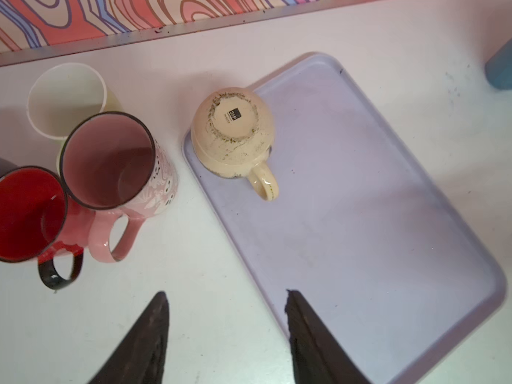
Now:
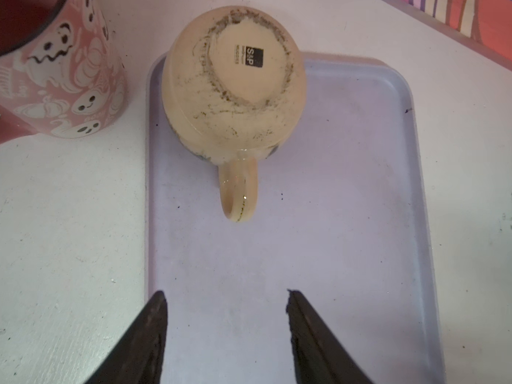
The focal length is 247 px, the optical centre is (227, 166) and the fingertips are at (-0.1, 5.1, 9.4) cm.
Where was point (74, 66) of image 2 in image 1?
[162, 171]
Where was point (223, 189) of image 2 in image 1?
[256, 186]
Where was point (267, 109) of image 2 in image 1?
[255, 133]
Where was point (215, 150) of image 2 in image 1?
[241, 168]
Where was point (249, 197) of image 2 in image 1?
[271, 181]
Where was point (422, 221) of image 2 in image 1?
[390, 131]
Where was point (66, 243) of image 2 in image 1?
[189, 269]
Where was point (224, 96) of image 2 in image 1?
[232, 141]
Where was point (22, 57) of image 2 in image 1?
[150, 179]
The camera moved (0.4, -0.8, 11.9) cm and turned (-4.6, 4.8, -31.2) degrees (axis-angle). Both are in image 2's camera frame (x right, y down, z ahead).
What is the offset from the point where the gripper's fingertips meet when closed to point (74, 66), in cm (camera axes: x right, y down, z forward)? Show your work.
Match in image 1: (162, 171)
Lens distortion: small
Without the rotation = (162, 171) rotated by (4.6, -4.8, 31.2) degrees = (152, 111)
Parallax in x = 152 - 74 = 78 px
Pixels from centre = 152 - 227 = -75 px
Depth = (focal length × move right - pixels from centre × move ahead) / parallax = (247 × 0.4 - (-75) × 11.9) / 78 = (98.8 - (-892.5)) / 78 = 991.3 / 78 = 12.7 cm
Right of the camera ≈ -7.9 cm
Down from the camera ≈ -4.9 cm
Offset = (right, down, depth) - fingertips = (-7.9, -4.9, 12.7) - (-0.1, 5.1, 9.4) = (-7.8, -10.0, 3.3) cm
Would the fingertips close on that exact spot? no
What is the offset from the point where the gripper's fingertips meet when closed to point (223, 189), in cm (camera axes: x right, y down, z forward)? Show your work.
Match in image 1: (256, 186)
Lens distortion: small
Without the rotation = (256, 186) rotated by (4.6, -4.8, 31.2) degrees = (227, 174)
Parallax in y = 174 - 189 = -15 px
Pixels from centre = 174 - 166 = 8 px
Depth = (focal length × move down - pixels from centre × move ahead) / parallax = (247 × (-0.8) - 8 × 11.9) / (-15) = (-197.6 - 95.2) / (-15) = -292.8 / (-15) = 19.5 cm
Right of the camera = (x - centre x) × depth / focal length = (223 - 227) × 19.5 / 247 = -0.3 cm
Down from the camera = (y - centre y) × depth / focal length = (189 - 166) × 19.5 / 247 = 1.8 cm
Offset = (right, down, depth) - fingertips = (-0.3, 1.8, 19.5) - (-0.1, 5.1, 9.4) = (-0.2, -3.3, 10.1) cm
Would the fingertips close on that exact spot? no
